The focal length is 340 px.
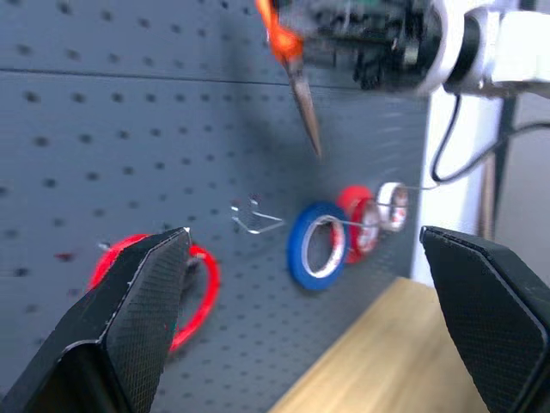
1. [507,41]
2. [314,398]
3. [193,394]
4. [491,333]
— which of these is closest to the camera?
[491,333]

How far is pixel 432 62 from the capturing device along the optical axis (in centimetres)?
22.6

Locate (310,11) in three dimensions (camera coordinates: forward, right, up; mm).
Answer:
(197, 21, 117)

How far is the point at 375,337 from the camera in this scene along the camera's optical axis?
0.533m

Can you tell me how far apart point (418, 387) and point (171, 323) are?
0.464 metres

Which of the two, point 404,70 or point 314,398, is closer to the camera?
point 404,70

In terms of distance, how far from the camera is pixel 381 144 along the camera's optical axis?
531 millimetres

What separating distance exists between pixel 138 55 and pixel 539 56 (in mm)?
275

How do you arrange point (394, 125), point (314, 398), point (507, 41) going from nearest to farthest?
point (507, 41), point (314, 398), point (394, 125)

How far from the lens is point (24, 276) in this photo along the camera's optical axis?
203 millimetres

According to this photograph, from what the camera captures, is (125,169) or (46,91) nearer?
(46,91)

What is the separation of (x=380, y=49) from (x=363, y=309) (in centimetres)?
47.4

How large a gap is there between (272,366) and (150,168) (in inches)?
11.48

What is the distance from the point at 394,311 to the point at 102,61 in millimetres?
571

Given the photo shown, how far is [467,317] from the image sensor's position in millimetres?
80

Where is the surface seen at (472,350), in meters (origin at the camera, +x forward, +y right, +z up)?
(0.078, 0.046, -0.033)

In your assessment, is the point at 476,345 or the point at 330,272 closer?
the point at 476,345

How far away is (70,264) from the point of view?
0.716 ft

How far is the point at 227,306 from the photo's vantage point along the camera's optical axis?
0.333 metres

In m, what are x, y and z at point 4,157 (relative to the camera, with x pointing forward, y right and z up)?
(0.184, -0.149, 0.029)

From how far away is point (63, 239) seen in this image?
213mm

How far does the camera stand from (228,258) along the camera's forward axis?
0.319 m

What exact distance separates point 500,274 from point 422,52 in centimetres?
20.0
